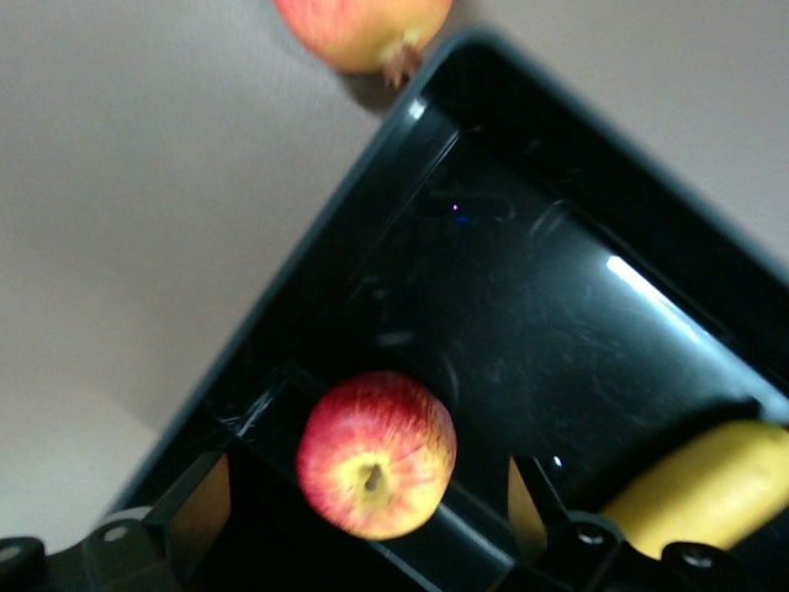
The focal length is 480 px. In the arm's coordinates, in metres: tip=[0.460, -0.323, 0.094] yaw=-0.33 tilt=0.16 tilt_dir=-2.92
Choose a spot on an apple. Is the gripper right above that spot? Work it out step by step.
Apple: pixel (375, 454)
Spot straight below the gripper: (385, 436)
Gap right in the image ≈ -0.004 m
Gap up in the image ≈ -0.009 m
Image right, in the arm's axes = (cos(yaw), sin(yaw)) = (cos(-0.33), sin(-0.33)) = (0.946, -0.324)
Image up, in the arm's axes = (-sin(yaw), cos(yaw)) = (0.324, 0.946)
Move = gap right × image right + gap up × image up = -0.004 × (0.946, -0.324) + (-0.009) × (0.324, 0.946) = (-0.007, -0.007) m
New position = tip + move = (0.460, -0.323) + (-0.007, -0.007) = (0.453, -0.330) m
Length of the move = √((-0.007)² + (-0.007)²) = 0.010 m
Lined up (within 0.02 m)? 0.010 < 0.02, so yes
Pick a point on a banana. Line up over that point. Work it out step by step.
Banana: pixel (709, 486)
Spot straight below the gripper: (385, 436)
Gap right in the image ≈ 0.143 m
Gap up in the image ≈ -0.035 m
Image right, in the arm's axes = (cos(yaw), sin(yaw)) = (cos(-0.33), sin(-0.33)) = (0.946, -0.324)
Image up, in the arm's axes = (-sin(yaw), cos(yaw)) = (0.324, 0.946)
Move = gap right × image right + gap up × image up = 0.143 × (0.946, -0.324) + (-0.035) × (0.324, 0.946) = (0.124, -0.079) m
New position = tip + move = (0.460, -0.323) + (0.124, -0.079) = (0.584, -0.402) m
Length of the move = √(0.124² + (-0.079)²) = 0.147 m
Already lined up (within 0.02 m)? 0.147 ≥ 0.02, so no
